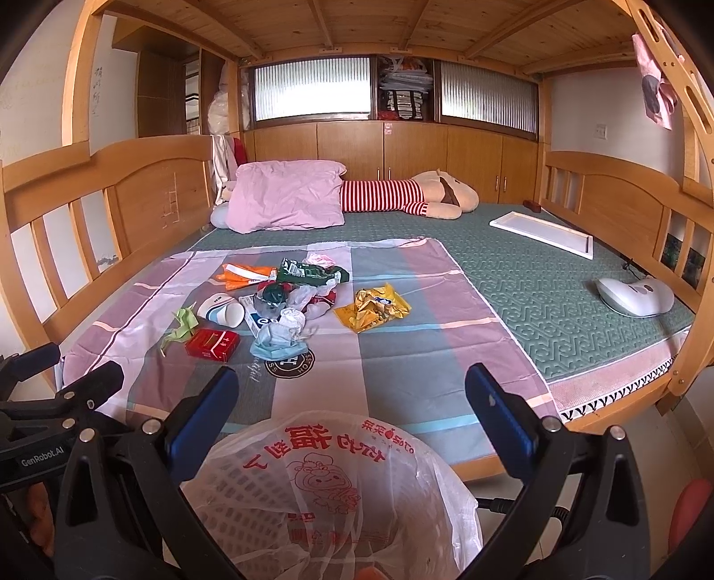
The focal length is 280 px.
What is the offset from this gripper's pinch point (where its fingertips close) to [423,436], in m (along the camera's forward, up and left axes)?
(0.171, -0.146, -0.085)

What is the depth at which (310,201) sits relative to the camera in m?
1.057

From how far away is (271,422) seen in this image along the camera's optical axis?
0.835ft

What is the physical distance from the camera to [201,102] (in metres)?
1.259

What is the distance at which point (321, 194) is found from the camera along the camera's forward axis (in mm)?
1096

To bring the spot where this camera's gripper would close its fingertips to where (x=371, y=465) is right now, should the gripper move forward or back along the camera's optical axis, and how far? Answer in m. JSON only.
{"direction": "forward", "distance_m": 0.124}

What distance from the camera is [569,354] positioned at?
1.257 ft

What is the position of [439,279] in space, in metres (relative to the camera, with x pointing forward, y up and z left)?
(0.641, 0.025, -0.207)

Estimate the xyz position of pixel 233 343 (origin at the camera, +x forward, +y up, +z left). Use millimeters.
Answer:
(431, -91, 204)

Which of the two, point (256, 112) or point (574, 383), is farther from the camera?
point (256, 112)

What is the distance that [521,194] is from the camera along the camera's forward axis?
1.485m

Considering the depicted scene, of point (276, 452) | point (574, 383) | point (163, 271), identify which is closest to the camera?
point (276, 452)

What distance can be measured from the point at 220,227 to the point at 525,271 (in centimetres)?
118.6

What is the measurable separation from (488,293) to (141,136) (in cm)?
276.0

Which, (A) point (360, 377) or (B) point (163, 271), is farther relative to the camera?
(B) point (163, 271)

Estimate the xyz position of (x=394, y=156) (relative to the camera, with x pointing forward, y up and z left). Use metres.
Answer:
(1.427, 0.761, -0.233)

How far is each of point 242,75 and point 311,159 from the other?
0.731 m

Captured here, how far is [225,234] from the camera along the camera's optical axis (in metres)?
1.049

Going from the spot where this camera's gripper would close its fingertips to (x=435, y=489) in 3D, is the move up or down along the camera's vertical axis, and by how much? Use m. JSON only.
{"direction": "down", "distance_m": 0.128}

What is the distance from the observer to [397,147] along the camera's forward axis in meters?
1.402

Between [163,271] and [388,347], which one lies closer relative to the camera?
[388,347]

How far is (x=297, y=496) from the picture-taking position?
0.283 meters

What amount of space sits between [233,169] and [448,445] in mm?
1448

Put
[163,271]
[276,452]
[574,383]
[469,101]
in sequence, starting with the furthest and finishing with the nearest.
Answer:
[469,101], [163,271], [574,383], [276,452]

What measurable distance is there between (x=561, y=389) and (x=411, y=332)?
28.8 centimetres

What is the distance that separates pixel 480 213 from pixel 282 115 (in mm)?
1262

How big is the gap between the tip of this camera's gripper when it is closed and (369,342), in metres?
0.331
